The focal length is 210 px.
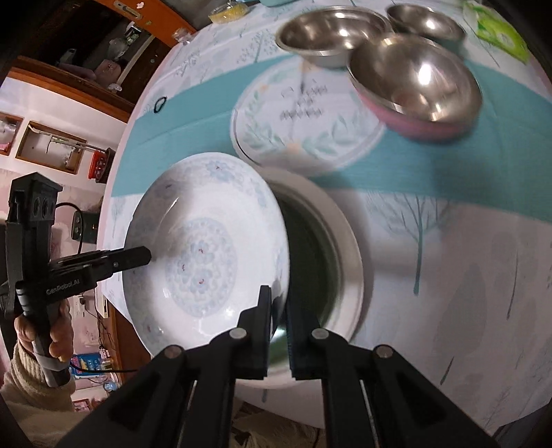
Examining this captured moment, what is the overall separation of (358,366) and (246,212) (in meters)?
0.12

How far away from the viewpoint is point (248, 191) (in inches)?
5.56

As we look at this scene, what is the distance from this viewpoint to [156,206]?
0.17 meters

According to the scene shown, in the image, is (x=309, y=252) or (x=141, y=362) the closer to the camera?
(x=309, y=252)

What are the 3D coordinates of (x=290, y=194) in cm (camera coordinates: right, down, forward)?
(1.2, -3.7, 18.3)

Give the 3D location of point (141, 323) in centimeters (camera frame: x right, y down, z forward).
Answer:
(-12.9, 8.2, 15.9)

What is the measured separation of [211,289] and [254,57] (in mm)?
358

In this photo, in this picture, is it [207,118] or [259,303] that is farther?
[207,118]

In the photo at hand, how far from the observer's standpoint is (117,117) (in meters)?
0.87

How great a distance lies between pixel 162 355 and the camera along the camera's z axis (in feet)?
0.20

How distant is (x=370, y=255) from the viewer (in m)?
0.17

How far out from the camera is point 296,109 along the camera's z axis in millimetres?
210

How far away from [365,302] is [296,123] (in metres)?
0.19

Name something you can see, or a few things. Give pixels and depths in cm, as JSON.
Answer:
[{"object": "pink bowl", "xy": [419, 91], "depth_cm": 12.7}]

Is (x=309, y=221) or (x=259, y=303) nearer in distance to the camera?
(x=259, y=303)

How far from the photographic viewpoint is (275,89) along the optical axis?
227 mm

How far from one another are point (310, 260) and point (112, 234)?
1.484ft

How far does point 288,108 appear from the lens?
0.21m
